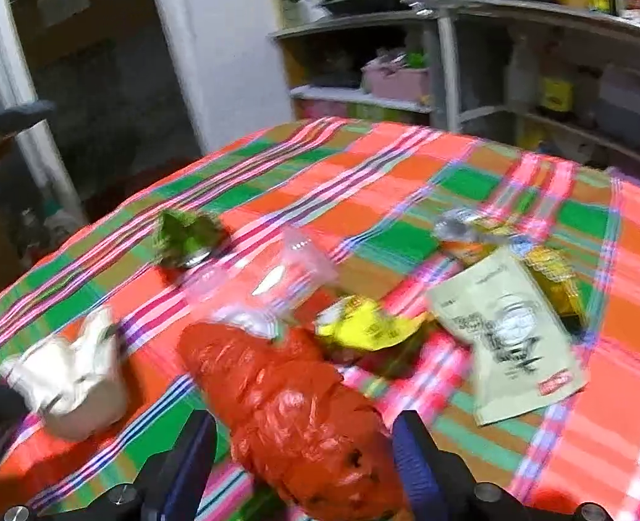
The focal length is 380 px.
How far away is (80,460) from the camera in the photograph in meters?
0.148

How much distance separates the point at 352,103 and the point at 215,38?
0.550 m

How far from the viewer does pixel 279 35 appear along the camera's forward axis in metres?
1.228

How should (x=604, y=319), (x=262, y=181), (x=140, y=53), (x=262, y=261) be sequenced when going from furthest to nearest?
1. (x=140, y=53)
2. (x=262, y=181)
3. (x=262, y=261)
4. (x=604, y=319)

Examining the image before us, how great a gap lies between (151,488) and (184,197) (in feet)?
1.226

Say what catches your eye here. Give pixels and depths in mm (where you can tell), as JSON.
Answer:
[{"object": "yellow wrapper", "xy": [366, 330], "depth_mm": 160}, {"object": "dark doorway", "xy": [88, 64]}, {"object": "crumpled red plastic bag", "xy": [298, 410], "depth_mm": 108}, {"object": "pale flat pouch", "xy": [508, 336], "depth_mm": 162}]

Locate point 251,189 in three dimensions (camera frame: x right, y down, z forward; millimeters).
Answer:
(-69, -74, 382)

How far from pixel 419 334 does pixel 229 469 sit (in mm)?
113

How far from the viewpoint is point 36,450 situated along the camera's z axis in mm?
150

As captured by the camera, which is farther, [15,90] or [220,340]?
[15,90]

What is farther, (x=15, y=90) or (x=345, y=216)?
(x=15, y=90)

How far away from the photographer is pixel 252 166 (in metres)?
0.441

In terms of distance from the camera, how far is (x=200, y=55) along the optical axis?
3.936 ft

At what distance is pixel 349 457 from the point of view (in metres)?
0.097

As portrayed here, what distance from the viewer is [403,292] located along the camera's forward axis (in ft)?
0.713

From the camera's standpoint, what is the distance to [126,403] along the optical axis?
17.5 centimetres

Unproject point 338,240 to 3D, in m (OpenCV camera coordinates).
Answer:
(0.013, -0.014, 0.269)

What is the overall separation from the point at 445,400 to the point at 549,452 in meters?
0.053
